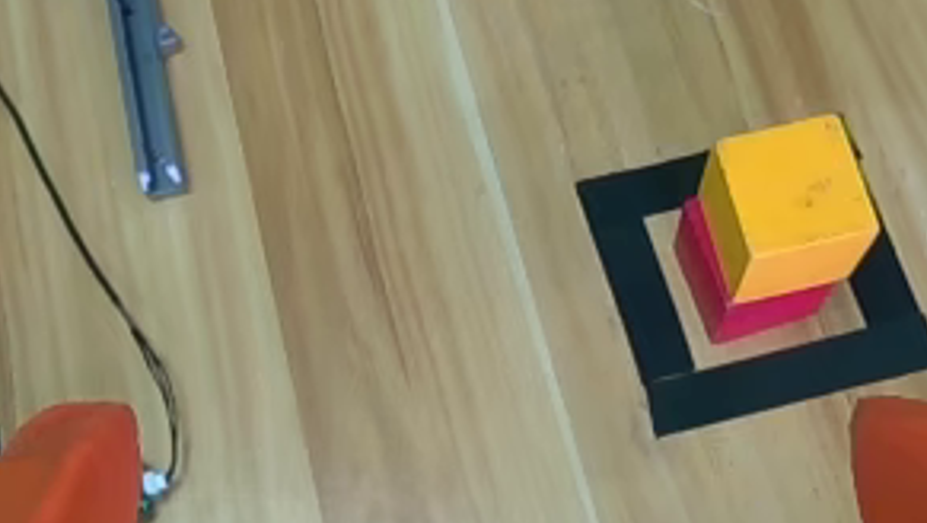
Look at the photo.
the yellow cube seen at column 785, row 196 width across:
48 mm
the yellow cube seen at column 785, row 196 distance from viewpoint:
372 mm
